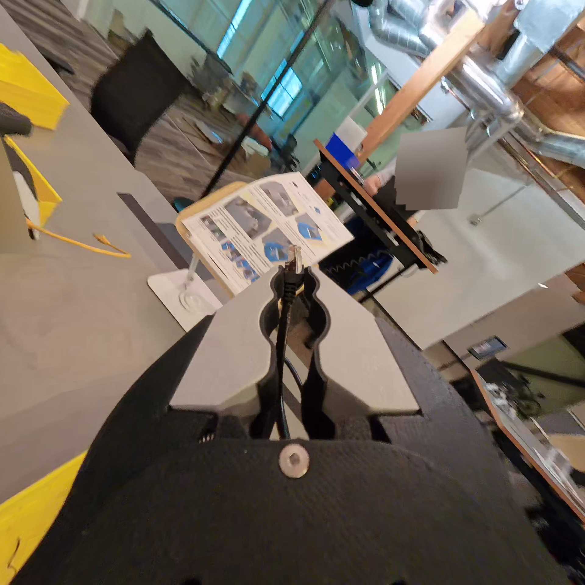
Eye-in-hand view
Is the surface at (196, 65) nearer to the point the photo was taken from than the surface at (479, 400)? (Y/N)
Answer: N
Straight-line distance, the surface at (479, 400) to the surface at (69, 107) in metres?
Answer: ~3.04 meters
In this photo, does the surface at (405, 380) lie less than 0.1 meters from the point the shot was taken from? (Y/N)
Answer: Y
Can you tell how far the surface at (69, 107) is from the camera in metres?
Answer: ~0.90 meters
